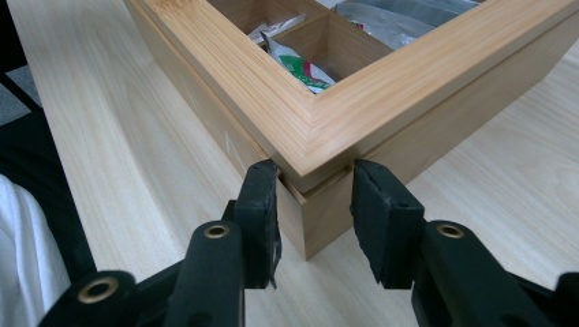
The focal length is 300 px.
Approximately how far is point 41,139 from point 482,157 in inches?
15.02

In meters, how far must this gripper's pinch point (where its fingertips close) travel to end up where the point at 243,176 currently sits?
0.082

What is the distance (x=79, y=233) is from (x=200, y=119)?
0.137 m

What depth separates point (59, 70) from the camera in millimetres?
273

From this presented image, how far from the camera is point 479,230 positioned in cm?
16.5

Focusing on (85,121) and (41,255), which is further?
(85,121)

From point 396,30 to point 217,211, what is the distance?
0.471 feet

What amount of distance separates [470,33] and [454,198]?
0.336 ft

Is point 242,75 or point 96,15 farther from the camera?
point 96,15

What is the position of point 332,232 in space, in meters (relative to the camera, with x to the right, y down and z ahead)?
(0.022, 0.035, 0.152)

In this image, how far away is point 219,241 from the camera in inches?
2.50

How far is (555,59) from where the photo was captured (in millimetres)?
200

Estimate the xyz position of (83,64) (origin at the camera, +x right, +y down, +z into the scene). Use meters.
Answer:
(-0.191, -0.092, 0.275)

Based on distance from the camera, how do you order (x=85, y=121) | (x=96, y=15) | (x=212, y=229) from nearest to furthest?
1. (x=212, y=229)
2. (x=85, y=121)
3. (x=96, y=15)

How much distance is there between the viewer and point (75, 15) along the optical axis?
12.77 inches

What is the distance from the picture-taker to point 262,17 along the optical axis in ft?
0.704

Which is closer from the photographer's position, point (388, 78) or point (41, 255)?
point (388, 78)

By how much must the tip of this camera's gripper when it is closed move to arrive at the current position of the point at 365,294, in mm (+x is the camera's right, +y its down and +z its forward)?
(31, 62, 40)

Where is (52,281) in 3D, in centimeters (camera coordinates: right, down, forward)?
(-15.3, 7.7, 19.0)

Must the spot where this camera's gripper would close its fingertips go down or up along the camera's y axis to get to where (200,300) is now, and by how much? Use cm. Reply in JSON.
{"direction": "down", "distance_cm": 1.6}

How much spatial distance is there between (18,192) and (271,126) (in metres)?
0.253

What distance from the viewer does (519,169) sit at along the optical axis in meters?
0.184

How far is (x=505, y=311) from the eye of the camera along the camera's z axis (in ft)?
0.152

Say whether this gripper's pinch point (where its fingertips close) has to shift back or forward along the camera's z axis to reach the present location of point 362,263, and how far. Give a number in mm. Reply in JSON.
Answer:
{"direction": "forward", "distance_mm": 48}

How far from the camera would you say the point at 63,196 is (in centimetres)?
26.2

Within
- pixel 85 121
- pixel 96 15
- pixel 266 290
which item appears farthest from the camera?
pixel 96 15
